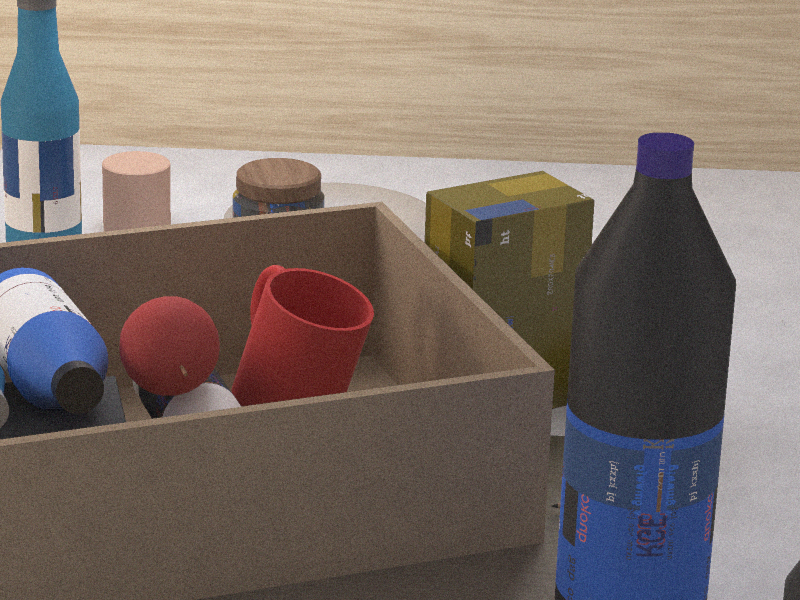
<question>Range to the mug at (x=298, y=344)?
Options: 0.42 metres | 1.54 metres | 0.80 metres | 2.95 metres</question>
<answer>1.54 metres</answer>
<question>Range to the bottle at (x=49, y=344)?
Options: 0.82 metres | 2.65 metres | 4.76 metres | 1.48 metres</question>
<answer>1.48 metres</answer>
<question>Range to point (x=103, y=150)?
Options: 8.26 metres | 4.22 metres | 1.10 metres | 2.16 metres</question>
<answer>2.16 metres</answer>
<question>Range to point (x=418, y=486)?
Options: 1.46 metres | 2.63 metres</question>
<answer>1.46 metres</answer>
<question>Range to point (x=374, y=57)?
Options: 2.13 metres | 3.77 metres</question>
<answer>2.13 metres</answer>
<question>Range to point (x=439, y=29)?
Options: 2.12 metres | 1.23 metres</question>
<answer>2.12 metres</answer>
